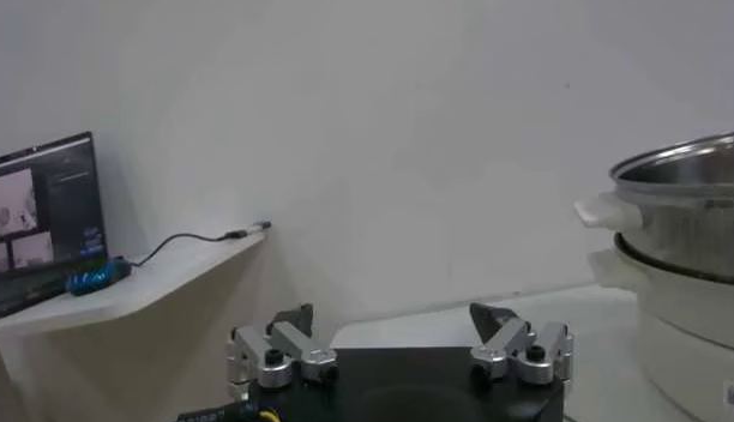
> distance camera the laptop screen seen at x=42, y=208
76.4 centimetres, roughly.
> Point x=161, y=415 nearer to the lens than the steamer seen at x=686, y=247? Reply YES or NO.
NO
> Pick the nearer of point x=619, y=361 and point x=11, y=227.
Point x=619, y=361.
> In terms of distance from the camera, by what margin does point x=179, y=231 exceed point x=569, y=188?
The gap is 13.5 centimetres.
